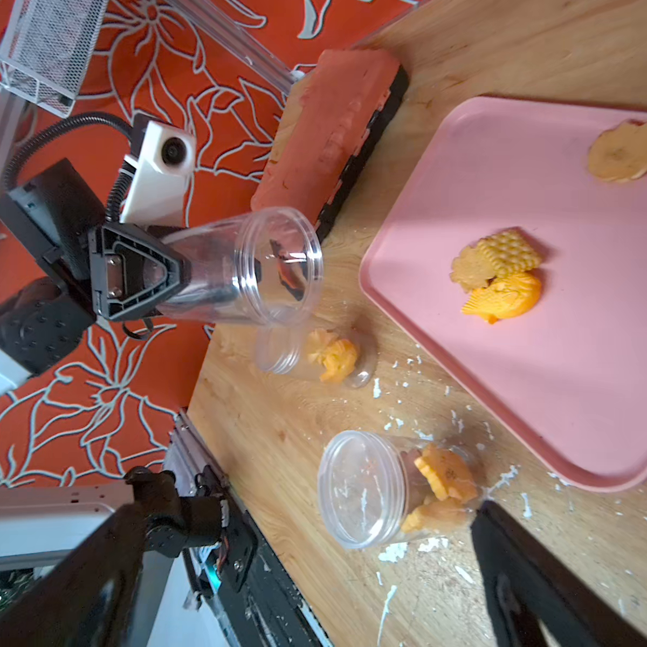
(1) In this image, is the single tan cookie at (627, 152) less than 67 cm from the tips of the fingers? Answer yes or no.
Solution: yes
